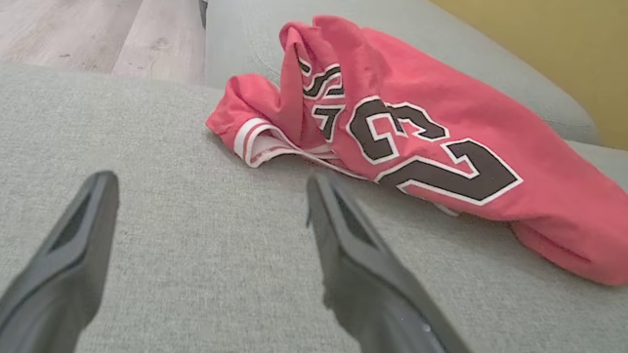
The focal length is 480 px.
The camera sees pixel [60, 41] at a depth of 1.332 m.
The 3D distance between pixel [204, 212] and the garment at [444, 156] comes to 0.151 m.
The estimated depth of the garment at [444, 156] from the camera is 0.314 m.
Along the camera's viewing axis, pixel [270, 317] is 0.229 m out.
